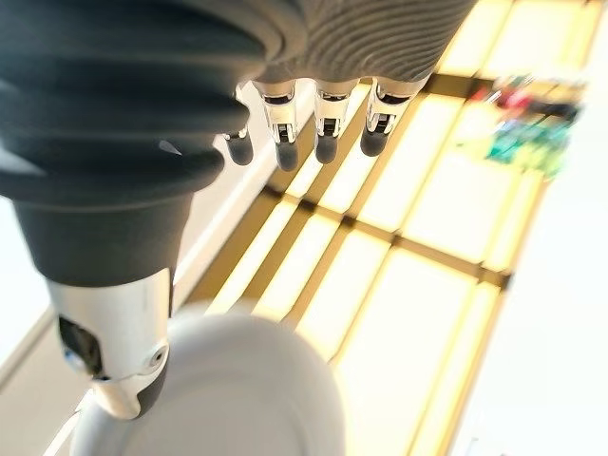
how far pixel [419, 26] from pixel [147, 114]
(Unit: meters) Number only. 0.07
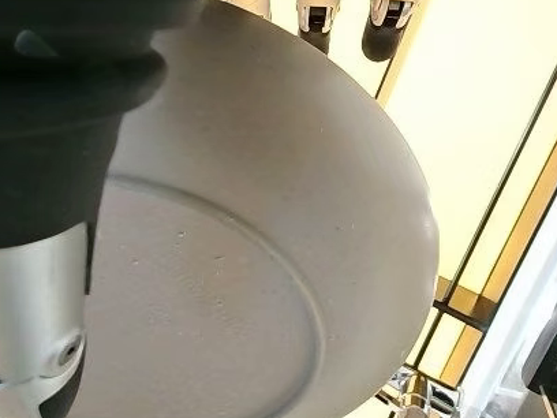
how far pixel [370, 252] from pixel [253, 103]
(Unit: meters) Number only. 0.06
